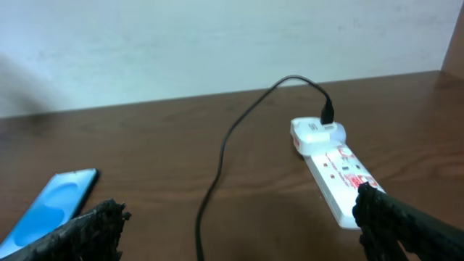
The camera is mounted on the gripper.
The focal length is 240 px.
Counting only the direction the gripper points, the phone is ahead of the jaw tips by seventeen centimetres.
